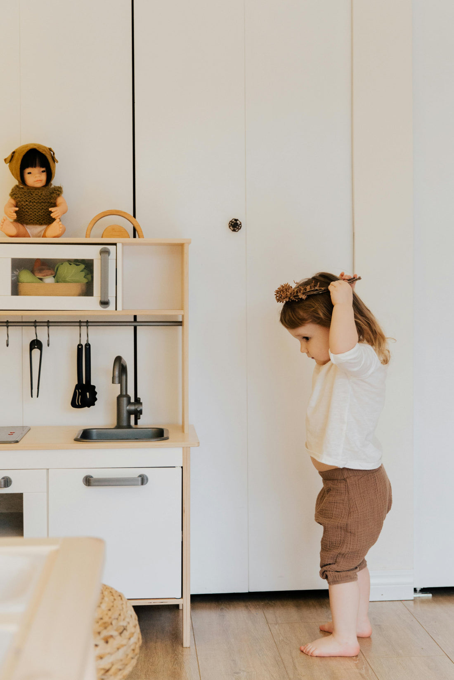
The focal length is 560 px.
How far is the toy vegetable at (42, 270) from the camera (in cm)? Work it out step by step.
Edges: (33, 264), (54, 280)
Real span ≈ 9.3 cm
Span in the image = sqrt((54 - 33)^2 + (280 - 264)^2) = 26 px
Depth = focal length * real span / span in the image = 560 * 9.3 / 26 = 200.3 cm
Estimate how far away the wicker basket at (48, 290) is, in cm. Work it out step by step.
Edges: (17, 289), (86, 289)
Real span ≈ 24.6 cm
Span in the image = 86 - 17 = 69 px
Depth = focal length * real span / span in the image = 560 * 24.6 / 69 = 199.7 cm
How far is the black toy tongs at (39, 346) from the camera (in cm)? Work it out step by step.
Edges: (36, 320), (31, 396)
Real span ≈ 30.1 cm
Span in the image = sqrt((36 - 31)^2 + (396 - 320)^2) = 76 px
Depth = focal length * real span / span in the image = 560 * 30.1 / 76 = 221.8 cm
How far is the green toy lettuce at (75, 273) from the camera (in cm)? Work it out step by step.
Edges: (55, 274), (90, 274)
Real span ≈ 12.9 cm
Span in the image = 90 - 55 = 35 px
Depth = focal length * real span / span in the image = 560 * 12.9 / 35 = 206.4 cm
